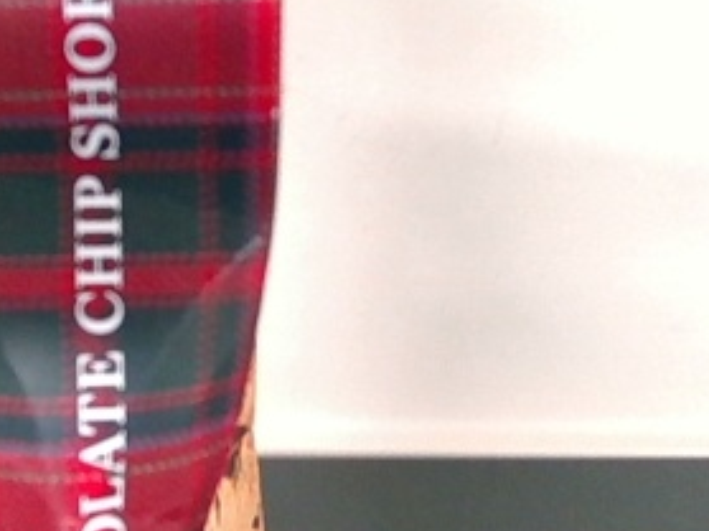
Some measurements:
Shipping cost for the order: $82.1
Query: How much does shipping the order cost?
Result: Shipping the order costs $82.1.
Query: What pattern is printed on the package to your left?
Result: A tartan plaid
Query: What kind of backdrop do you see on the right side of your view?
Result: It is a plain, whitish surface with a dark grey strip beneath it.
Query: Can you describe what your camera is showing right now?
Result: On the left is part of a shiny red and dark green package with white lettering running up it, including the words "CHIP" and part of "CHOCOLATE". A tan, speckled piece of something shows just below its edge. The rest of the view is mostly a plain white area with a dark grey band along the bottom right.
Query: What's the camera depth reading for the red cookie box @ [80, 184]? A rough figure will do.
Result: 0.08 m
